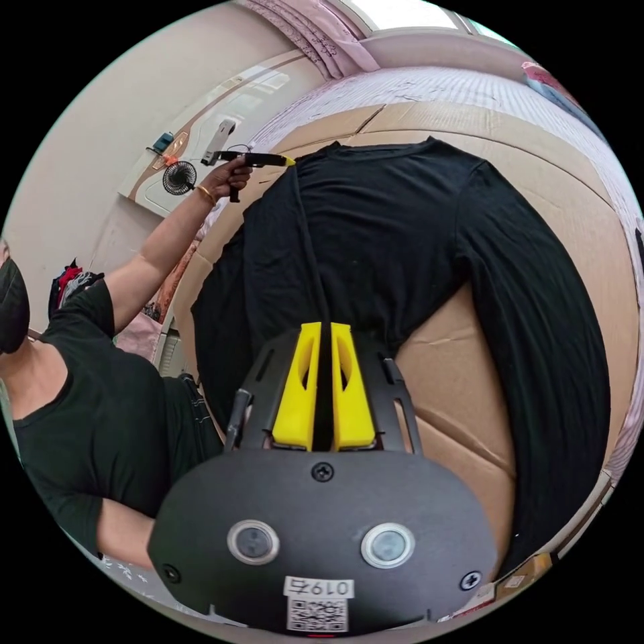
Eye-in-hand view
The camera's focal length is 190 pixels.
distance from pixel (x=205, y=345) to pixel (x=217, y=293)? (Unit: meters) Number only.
0.156
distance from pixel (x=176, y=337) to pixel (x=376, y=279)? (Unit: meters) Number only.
1.574
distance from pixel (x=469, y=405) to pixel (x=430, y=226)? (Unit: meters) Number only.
0.255
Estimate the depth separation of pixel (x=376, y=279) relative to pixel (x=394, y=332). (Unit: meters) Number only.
0.043
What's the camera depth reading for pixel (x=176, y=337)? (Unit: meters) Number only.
1.216
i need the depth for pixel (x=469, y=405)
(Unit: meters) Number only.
0.166
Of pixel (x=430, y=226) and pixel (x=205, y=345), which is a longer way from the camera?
pixel (x=205, y=345)
